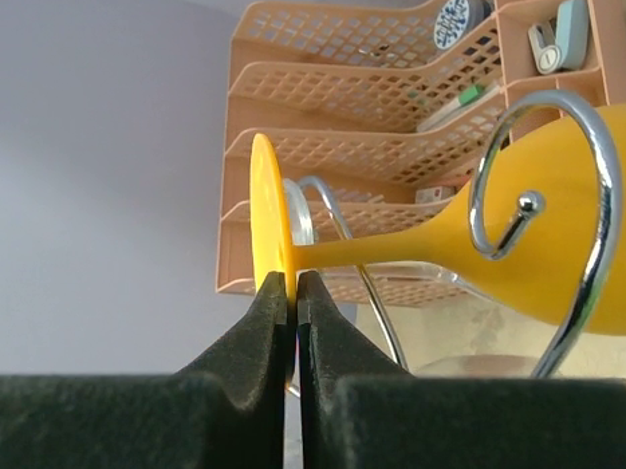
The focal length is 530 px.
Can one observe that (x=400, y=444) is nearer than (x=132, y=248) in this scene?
Yes

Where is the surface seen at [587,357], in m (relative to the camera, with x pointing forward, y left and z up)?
(0.470, -0.242, -0.108)

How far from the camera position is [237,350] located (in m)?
0.089

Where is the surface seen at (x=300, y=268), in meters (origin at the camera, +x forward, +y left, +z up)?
(0.143, 0.003, -0.009)

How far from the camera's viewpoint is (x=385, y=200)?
2.279ft

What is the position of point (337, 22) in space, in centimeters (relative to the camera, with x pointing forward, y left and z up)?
(62.5, -2.9, 25.4)

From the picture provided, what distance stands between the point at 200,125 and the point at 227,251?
0.277m

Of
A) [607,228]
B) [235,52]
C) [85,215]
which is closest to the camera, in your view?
[607,228]

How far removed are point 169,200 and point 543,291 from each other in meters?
0.673

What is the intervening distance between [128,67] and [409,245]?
693mm

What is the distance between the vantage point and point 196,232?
0.780 meters

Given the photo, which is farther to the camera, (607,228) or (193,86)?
(193,86)

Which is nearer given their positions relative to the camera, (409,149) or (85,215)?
(409,149)

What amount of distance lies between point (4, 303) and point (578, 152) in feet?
2.378

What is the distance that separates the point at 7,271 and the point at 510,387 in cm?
77.1

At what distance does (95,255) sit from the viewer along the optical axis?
725 mm

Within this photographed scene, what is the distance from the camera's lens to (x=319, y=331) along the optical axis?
0.322 ft

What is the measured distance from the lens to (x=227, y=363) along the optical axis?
3.25 inches

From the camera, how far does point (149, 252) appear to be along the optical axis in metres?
0.753

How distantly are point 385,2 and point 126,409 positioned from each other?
0.763 metres

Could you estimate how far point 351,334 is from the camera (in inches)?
3.85

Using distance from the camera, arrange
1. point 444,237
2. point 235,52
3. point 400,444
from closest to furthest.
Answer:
point 400,444 → point 444,237 → point 235,52

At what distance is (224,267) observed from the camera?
58.1 centimetres
